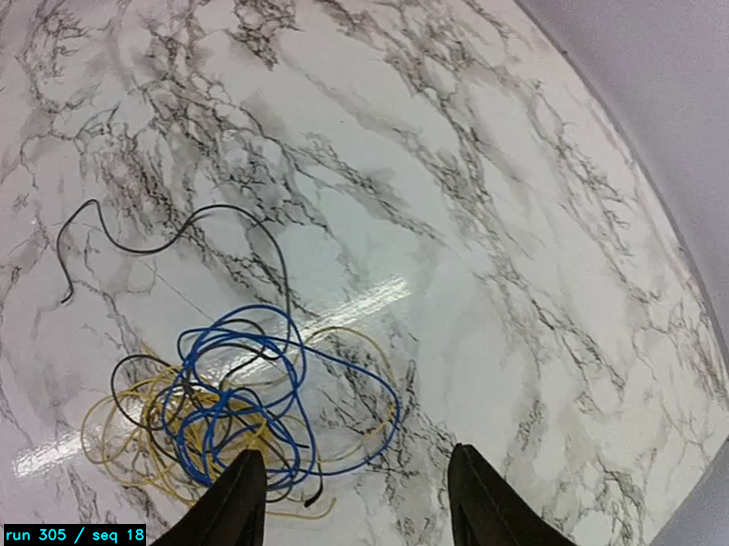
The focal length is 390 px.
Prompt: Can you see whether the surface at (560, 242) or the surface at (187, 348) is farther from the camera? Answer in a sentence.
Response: Of the pair the surface at (560, 242) and the surface at (187, 348), the one farther out is the surface at (560, 242).

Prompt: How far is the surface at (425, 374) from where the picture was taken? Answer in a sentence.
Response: In camera coordinates, the surface at (425, 374) has a depth of 25.3 cm.

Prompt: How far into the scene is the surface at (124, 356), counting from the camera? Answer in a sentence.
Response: The surface at (124, 356) is at a depth of 22.4 cm.

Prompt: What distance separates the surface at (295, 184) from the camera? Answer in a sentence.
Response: From the lens, the surface at (295, 184) is about 27.1 cm away.

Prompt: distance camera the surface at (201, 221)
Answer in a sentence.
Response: The camera is separated from the surface at (201, 221) by 25.4 cm.

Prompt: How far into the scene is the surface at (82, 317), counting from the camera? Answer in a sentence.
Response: The range from the camera to the surface at (82, 317) is 22.4 cm.

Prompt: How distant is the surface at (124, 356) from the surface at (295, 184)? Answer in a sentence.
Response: As the crow flies, the surface at (295, 184) to the surface at (124, 356) is 16.7 cm.

